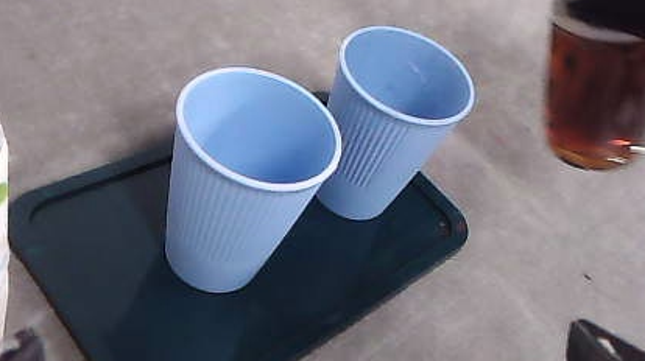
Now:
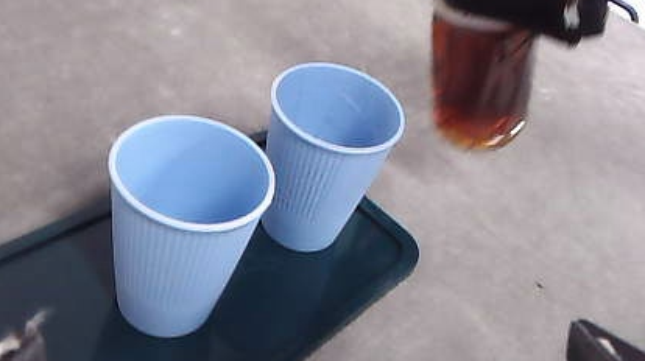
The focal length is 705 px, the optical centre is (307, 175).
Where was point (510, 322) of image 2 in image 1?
[555, 311]
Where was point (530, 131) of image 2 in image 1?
hidden
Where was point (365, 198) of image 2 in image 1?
[419, 171]
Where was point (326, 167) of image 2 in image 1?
[389, 135]
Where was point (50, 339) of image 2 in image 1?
[97, 283]
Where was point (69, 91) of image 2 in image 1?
[124, 32]
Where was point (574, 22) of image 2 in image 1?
moved
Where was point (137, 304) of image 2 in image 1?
[187, 255]
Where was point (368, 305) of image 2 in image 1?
[414, 280]
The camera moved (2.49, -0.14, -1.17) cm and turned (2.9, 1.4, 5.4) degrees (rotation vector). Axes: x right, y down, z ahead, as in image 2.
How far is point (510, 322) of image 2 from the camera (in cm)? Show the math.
Same point in image 1: (555, 311)
Lens distortion: small
Corrected for the turn = (555, 311) rotated by (-2.9, -1.4, -5.4) degrees = (552, 324)
Shift in x = 552 - 510 = 42 px
Pixels from centre = 552 - 307 = 245 px
Depth = (focal length * move right - pixels from centre * move ahead) / shift = (705 * 2.49 - 245 * (-1.17)) / 42 = (1755.45 - (-286.65)) / 42 = 2042.1 / 42 = 48.6 cm
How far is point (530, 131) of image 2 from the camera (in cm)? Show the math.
Same point in image 1: hidden, so can't triangulate
Depth ≈ 67.2 cm
